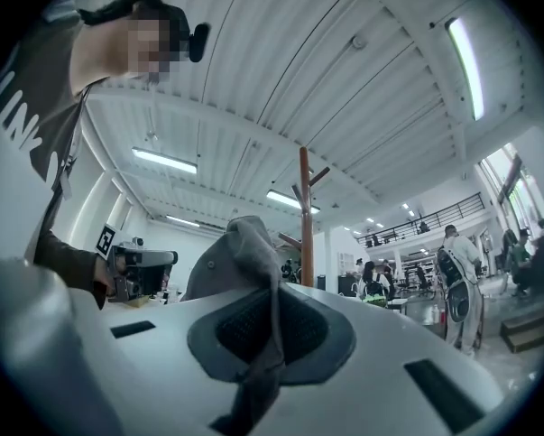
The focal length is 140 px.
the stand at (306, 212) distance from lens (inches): 15.9
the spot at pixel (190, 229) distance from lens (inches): 201.0
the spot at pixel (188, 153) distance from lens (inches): 77.2
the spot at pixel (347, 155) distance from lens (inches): 69.1
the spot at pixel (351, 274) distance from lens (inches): 113.3
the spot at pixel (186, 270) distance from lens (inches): 183.8
